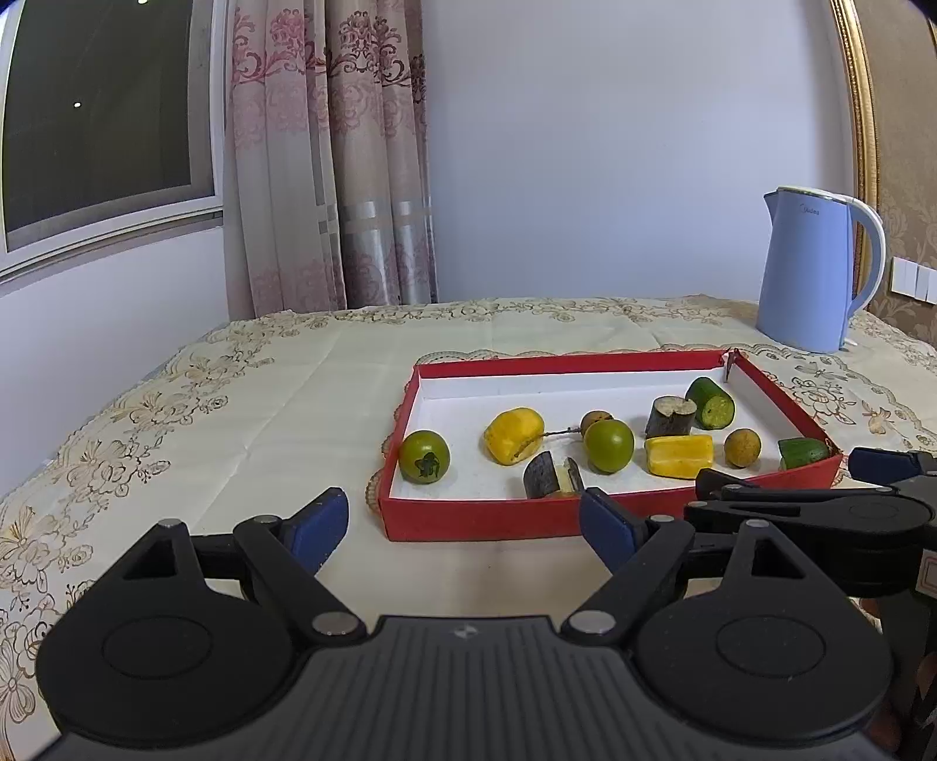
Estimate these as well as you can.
Which side of the green round fruit @ (421, 458) is the light blue electric kettle on, right or left? right
Sorting the green round fruit @ (421, 458) and the small round brown fruit @ (593, 415) by pixel x in descending order, which comes first, the small round brown fruit @ (593, 415) or the green round fruit @ (421, 458)? the small round brown fruit
To protect a centred gripper from the light blue electric kettle, on which side should a bumper pad go, left or right? right
If the two were slid sideways, each keeping its distance from the camera, until they overlapped in the picture, which of the green round fruit @ (421, 458) or the light blue electric kettle would be on top? the green round fruit
If something moved straight from the lens to each object at the same pace, which trip, to the small round brown fruit @ (593, 415) or the light blue electric kettle, would be quicker? the small round brown fruit
